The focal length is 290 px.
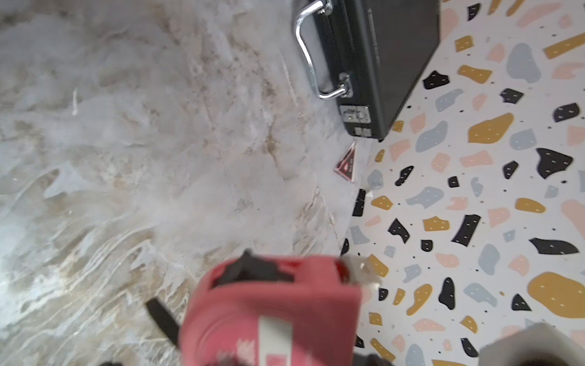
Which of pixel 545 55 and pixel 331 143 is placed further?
pixel 545 55

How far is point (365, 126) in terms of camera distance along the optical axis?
0.45 m

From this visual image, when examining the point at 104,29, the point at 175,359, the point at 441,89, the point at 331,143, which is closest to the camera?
the point at 104,29

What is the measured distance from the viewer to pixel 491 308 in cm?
50.6

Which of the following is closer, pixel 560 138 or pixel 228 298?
pixel 228 298

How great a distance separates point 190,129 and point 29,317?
195mm

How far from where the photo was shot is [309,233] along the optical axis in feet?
1.54

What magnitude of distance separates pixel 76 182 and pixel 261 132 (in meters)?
0.20

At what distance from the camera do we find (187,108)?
26.2 cm

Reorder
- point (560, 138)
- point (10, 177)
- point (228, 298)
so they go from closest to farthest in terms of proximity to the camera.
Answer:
point (228, 298), point (10, 177), point (560, 138)

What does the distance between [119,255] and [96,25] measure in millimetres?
169

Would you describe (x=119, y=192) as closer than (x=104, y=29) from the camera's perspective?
No

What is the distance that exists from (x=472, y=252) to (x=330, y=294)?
0.53m

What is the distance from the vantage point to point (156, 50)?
0.758ft

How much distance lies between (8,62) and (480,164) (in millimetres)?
615

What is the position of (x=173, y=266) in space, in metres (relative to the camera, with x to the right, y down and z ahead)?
(-0.124, 0.081, 0.279)

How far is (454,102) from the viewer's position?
0.58 m

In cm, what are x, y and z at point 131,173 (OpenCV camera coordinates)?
(-13.8, -0.8, 23.0)

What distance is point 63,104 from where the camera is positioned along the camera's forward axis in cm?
18.6

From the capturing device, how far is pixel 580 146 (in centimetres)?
48.6

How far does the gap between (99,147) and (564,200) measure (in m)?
0.60

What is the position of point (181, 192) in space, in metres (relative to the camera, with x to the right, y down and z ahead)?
(-0.110, 0.009, 0.272)

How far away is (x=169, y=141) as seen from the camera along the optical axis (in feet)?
0.83
